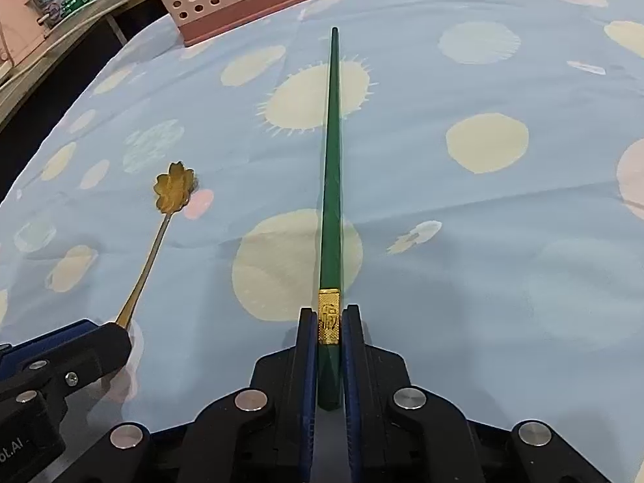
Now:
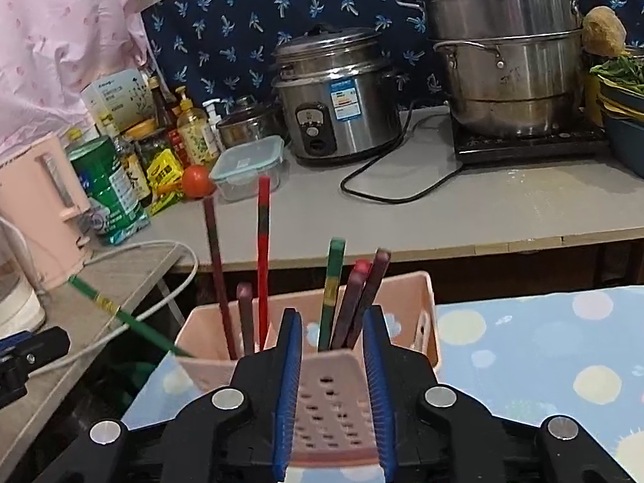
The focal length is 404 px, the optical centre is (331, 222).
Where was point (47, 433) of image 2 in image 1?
hidden
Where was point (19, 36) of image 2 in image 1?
out of view
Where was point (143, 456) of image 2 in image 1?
on the gripper
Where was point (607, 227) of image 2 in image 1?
out of view
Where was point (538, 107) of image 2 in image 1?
out of view
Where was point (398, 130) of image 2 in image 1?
out of view
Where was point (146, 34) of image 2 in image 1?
out of view
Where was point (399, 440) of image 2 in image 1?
on the gripper
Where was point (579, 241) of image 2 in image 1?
out of view
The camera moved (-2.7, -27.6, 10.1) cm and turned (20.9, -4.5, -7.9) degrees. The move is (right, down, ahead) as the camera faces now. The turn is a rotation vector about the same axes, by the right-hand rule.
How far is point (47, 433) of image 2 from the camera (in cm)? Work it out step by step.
In image 1: hidden, so can't triangulate
Depth: about 45.9 cm
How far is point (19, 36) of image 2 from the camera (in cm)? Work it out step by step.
In image 1: out of view, so can't triangulate
Depth: about 64.5 cm
